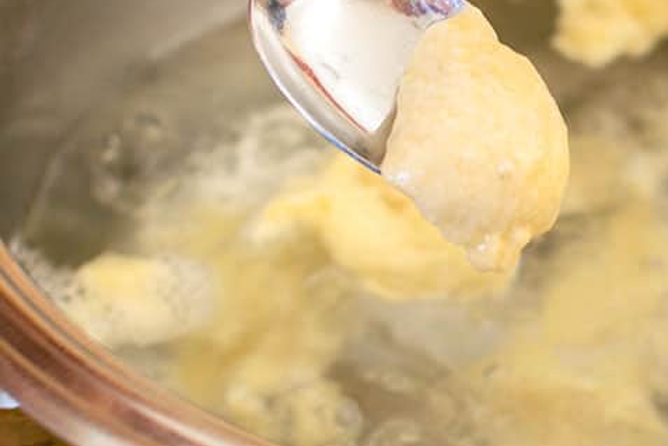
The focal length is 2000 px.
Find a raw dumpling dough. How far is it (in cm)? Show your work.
Pixel: (476, 142)
Opposite edges: (448, 18), (507, 271)
Size in the image = sqrt((507 - 448)^2 + (271 - 18)^2) = 260 px
Physical size: about 3.9 cm
Distance from the camera = focal length * physical size / size in the image = 2000 * 3.9 / 260 = 30.0 cm
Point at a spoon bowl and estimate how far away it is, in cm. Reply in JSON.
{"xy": [343, 25], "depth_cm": 32.7}
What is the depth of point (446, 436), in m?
0.339
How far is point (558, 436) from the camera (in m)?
0.338
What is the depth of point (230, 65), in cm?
43.2
